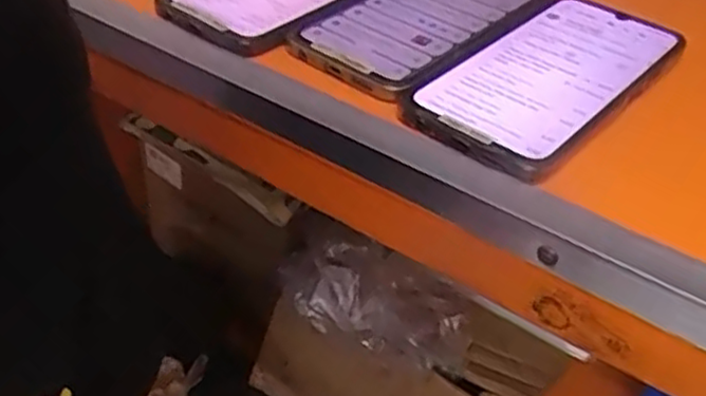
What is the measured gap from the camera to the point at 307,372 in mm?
774

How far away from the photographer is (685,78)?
23.95 inches

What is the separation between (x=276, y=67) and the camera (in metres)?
0.377

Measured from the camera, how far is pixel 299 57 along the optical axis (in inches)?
15.08

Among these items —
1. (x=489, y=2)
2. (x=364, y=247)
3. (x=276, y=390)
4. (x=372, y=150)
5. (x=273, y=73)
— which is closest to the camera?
(x=372, y=150)

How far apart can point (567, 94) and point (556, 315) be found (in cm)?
11.1

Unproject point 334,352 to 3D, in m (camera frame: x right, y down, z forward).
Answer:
(-0.019, 0.157, 0.745)

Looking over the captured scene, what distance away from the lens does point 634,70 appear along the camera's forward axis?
1.241ft

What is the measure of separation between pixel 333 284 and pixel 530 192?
43.4 cm

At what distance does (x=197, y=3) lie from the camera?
1.324 feet

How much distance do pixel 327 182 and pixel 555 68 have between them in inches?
5.25

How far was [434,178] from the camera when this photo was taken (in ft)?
1.030

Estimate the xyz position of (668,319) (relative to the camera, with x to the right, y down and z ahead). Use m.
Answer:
(0.119, 0.046, 0.277)

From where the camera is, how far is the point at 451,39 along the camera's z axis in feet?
1.298

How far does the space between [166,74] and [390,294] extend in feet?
1.199

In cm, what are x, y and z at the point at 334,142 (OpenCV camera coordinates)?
(-0.9, -2.6, 33.9)

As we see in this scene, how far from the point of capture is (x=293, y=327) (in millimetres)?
768

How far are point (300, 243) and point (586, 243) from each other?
475 millimetres

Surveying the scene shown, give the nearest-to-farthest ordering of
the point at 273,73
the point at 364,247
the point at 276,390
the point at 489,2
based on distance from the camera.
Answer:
the point at 273,73 → the point at 489,2 → the point at 364,247 → the point at 276,390

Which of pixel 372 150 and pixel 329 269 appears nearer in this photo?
pixel 372 150

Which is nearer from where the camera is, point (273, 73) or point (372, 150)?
point (372, 150)

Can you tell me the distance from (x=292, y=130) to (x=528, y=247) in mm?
126

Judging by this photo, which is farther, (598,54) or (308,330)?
(308,330)
